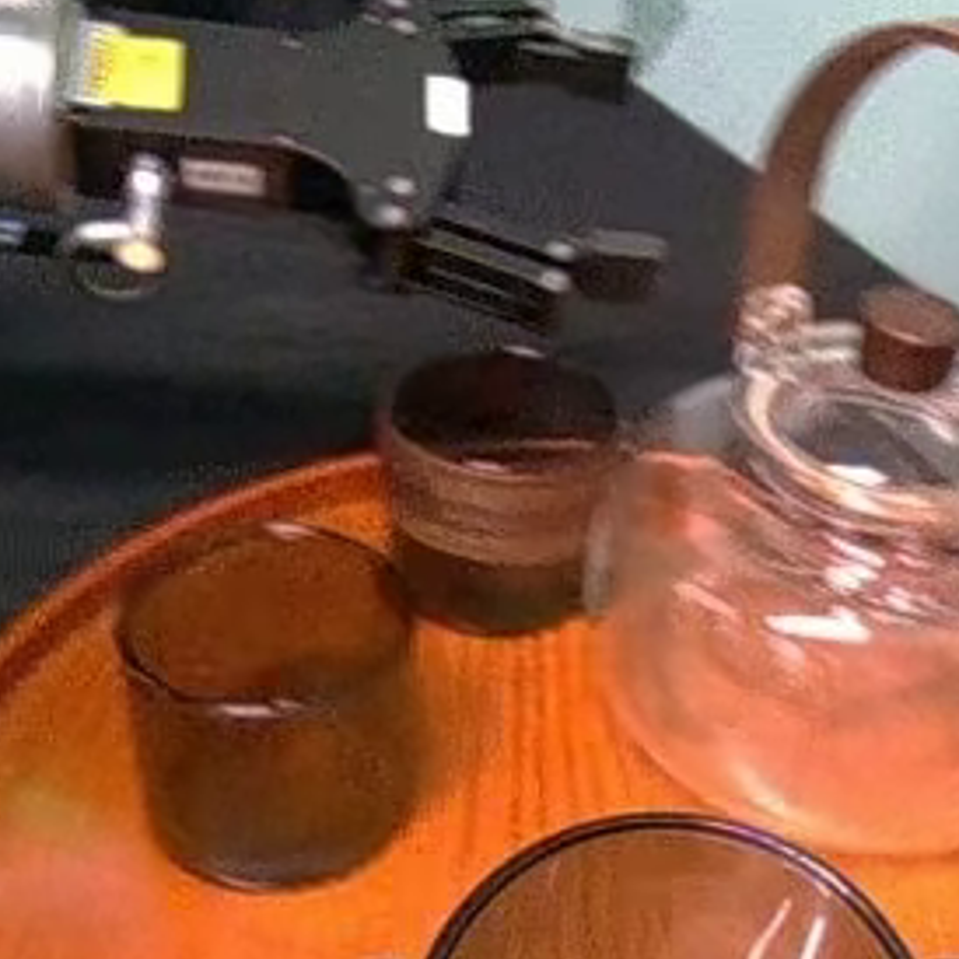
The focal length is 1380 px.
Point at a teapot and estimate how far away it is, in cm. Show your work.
Position in the image: (869, 593)
Edges: (822, 65), (951, 846)
Size in the image = sqrt((951 - 822)**2 + (846 - 65)**2) = 792 px
True size ~ 18.6 cm
Distance = focal length * true size / size in the image = 1380 * 18.6 / 792 = 32.4 cm
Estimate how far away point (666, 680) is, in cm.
33.9
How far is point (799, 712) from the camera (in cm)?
32.1
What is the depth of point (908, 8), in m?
0.608
